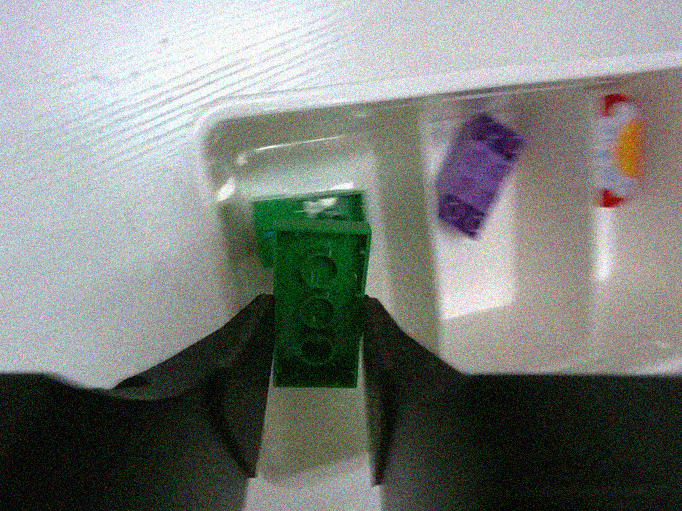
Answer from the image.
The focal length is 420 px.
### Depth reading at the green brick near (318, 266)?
14.2 centimeters

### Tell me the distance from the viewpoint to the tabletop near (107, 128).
20.2 centimeters

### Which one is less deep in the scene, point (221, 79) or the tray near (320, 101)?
the tray near (320, 101)

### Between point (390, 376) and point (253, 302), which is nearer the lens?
point (390, 376)

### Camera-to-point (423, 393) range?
6.7 centimeters

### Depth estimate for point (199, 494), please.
7.5 centimeters

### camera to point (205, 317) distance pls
23.3 centimeters

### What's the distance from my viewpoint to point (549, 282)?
25.3 centimeters

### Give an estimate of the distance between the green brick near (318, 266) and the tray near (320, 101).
5.4 centimeters

